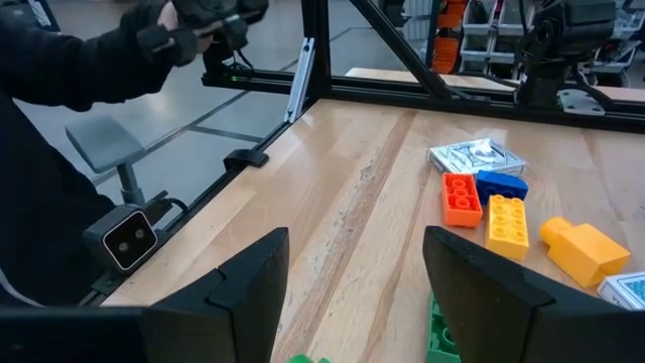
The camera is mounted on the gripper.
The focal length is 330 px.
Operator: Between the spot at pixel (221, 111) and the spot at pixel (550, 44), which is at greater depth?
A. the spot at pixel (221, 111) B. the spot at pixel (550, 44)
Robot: A
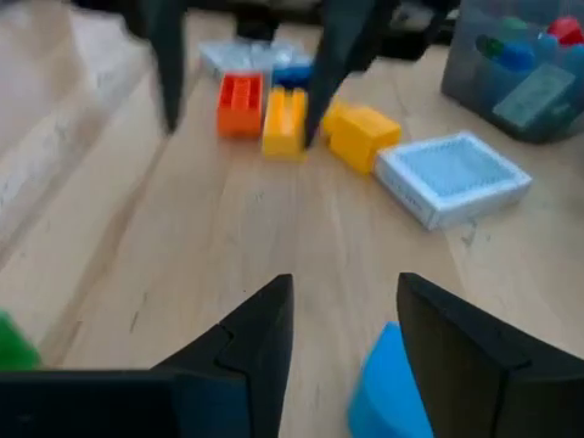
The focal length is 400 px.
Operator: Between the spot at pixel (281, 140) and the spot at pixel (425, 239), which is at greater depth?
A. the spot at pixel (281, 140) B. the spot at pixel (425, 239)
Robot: A
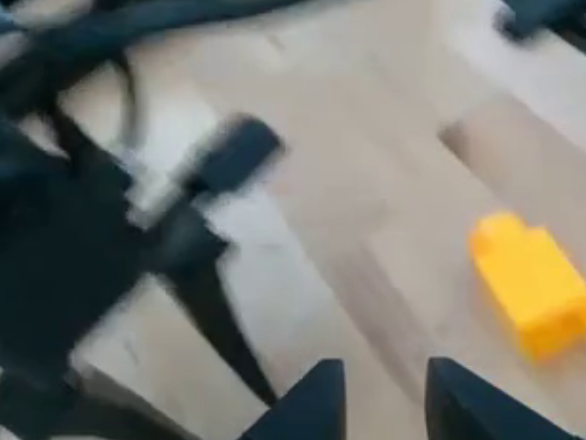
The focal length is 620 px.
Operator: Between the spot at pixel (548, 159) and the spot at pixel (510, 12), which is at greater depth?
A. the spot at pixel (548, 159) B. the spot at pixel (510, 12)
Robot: B
